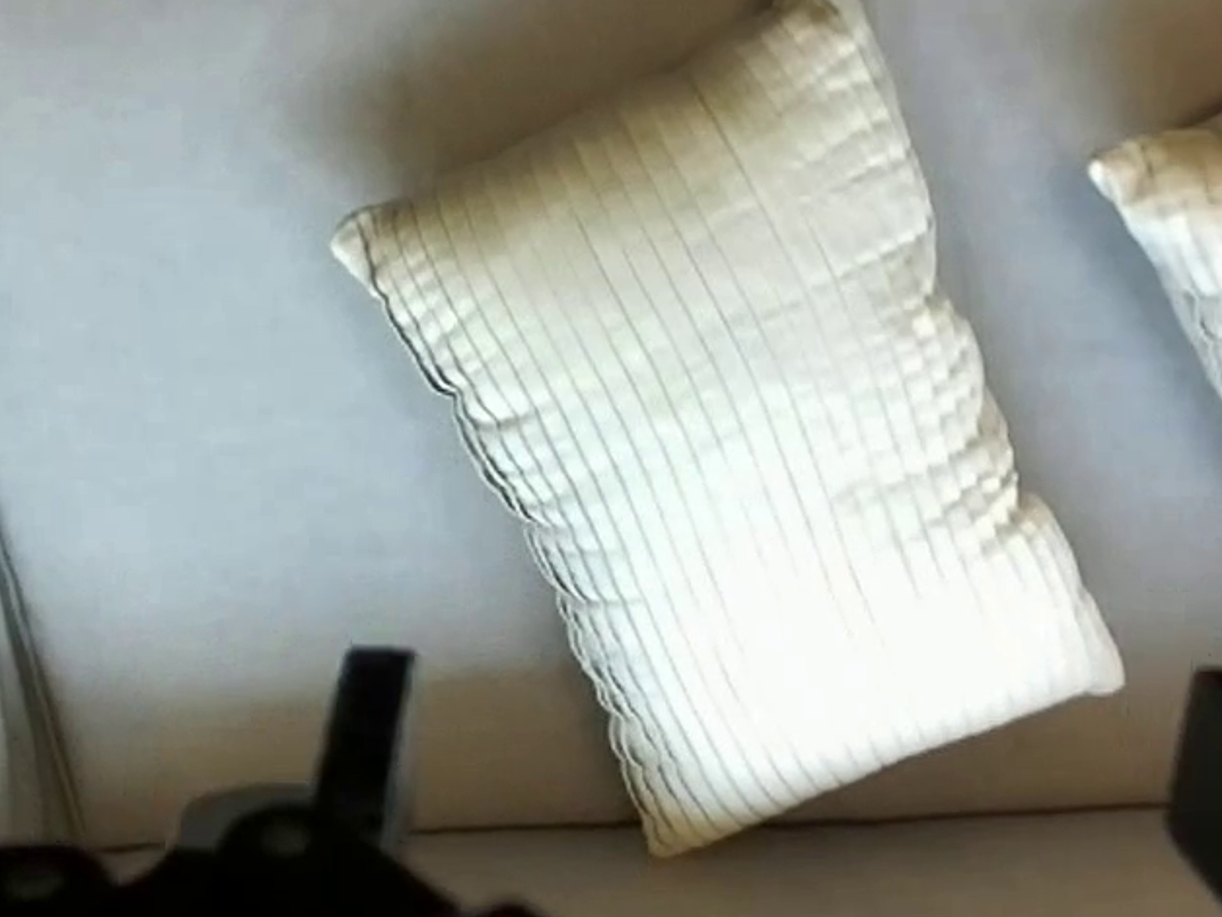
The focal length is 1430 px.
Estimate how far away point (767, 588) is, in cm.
73.3
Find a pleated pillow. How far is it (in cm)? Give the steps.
Position in the image: (678, 322)
Edge pixels: (592, 111), (854, 780)
Apparent span = √((854 − 592)² + (780 − 111)²) = 718 px
Physical span ≈ 37.3 cm
Distance from the camera = focal length × physical span / apparent span = 1430 × 37.3 / 718 = 74.3 cm
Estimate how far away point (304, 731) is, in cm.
90.1
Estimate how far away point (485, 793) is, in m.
0.91
